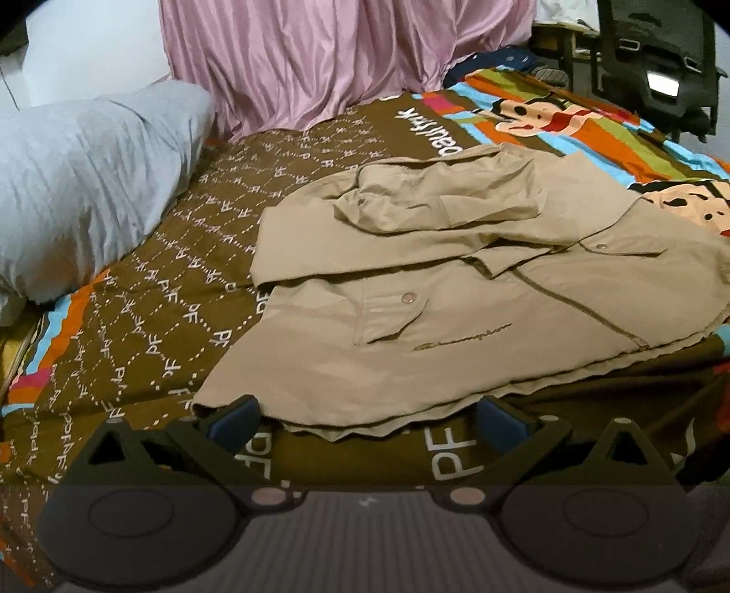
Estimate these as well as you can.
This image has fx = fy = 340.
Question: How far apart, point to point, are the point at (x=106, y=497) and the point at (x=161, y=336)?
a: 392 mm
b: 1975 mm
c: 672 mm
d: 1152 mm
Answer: a

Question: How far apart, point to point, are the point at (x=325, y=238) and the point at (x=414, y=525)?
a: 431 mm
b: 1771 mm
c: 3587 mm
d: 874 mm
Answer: a

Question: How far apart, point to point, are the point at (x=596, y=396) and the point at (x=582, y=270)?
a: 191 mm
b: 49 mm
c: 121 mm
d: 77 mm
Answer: a

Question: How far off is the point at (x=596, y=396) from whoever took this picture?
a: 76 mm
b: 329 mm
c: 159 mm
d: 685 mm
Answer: c

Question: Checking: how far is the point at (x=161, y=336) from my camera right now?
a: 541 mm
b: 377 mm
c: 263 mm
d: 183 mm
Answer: b

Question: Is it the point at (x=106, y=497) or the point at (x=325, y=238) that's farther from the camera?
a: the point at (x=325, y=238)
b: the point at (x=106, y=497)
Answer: a

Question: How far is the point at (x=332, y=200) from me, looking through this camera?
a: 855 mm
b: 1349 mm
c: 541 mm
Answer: c

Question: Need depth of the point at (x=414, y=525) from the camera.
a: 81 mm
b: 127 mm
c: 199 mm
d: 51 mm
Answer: d

